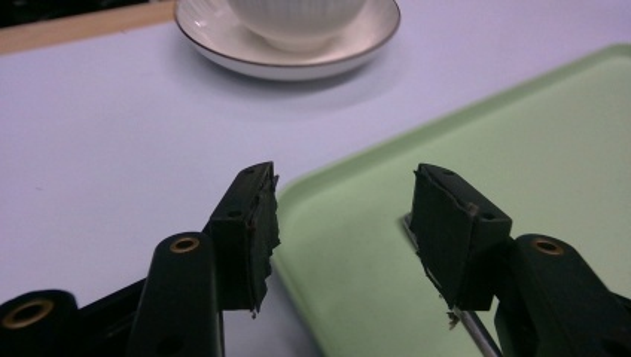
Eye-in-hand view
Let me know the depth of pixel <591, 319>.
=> approximately 5.1 centimetres
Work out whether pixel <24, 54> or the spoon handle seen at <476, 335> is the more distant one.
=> pixel <24, 54>
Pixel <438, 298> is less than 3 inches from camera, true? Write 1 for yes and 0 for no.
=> 0
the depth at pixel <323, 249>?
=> approximately 16.3 centimetres
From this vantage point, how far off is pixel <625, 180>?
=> approximately 20.1 centimetres
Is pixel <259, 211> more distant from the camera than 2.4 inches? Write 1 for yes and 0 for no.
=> 1
